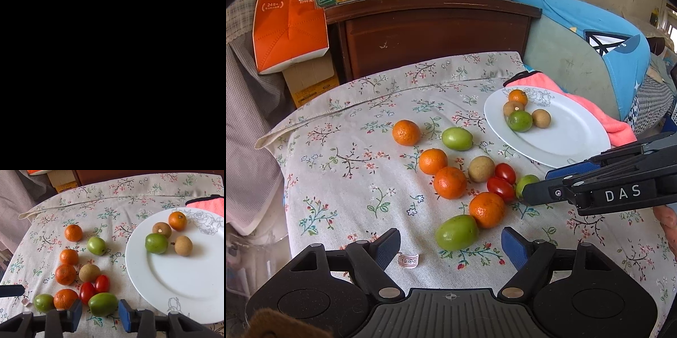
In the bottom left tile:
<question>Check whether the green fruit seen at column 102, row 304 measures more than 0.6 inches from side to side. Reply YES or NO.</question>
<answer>YES</answer>
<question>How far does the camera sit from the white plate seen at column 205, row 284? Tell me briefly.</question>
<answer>Close to 6.3 inches.</answer>
